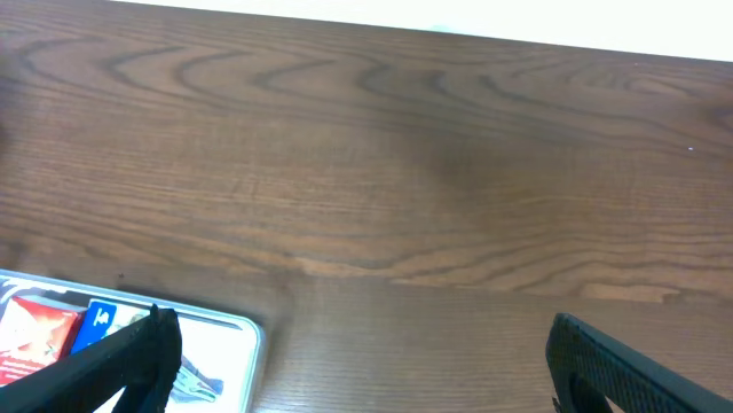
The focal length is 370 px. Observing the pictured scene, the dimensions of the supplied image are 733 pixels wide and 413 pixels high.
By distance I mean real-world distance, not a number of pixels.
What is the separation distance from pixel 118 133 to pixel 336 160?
274 millimetres

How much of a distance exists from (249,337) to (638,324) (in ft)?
1.43

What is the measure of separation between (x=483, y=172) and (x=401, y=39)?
21.8 centimetres

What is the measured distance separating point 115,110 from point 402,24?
0.40 m

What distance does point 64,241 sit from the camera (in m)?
0.42

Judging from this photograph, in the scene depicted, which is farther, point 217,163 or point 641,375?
point 217,163

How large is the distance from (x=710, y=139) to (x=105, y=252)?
775 mm

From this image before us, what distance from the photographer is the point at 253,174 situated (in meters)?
0.45

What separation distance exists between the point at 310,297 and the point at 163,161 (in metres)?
0.25

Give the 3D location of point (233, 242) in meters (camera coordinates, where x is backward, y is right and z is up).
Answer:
(-0.430, -0.151, -0.044)

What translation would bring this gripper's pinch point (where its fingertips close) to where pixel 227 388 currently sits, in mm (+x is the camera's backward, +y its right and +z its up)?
(-267, -133, -144)

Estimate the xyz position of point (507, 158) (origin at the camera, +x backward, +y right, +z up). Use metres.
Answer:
(-0.472, 0.184, 0.059)

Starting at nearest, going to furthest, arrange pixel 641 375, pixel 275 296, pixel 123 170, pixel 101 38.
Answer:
pixel 641 375 → pixel 275 296 → pixel 123 170 → pixel 101 38

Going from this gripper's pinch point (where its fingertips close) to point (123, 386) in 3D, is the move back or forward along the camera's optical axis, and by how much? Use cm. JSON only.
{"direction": "back", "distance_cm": 2.1}

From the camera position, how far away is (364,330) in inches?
16.13

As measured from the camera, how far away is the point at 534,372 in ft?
1.33

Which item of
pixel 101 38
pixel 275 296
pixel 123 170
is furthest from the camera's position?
pixel 101 38

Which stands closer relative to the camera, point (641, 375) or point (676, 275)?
point (641, 375)

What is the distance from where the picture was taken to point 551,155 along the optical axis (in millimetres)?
476

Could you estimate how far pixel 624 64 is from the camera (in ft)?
1.70

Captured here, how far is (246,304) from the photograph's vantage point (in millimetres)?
412

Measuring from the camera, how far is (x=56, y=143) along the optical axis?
17.83 inches

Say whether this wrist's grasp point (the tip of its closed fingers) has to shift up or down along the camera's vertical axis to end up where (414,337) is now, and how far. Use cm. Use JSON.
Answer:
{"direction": "down", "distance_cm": 11.2}

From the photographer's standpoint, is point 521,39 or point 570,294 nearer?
point 570,294

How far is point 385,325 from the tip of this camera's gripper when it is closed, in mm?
333

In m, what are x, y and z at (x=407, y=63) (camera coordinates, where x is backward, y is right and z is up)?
(-0.504, 0.060, 0.192)

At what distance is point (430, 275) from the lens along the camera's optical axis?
429 mm
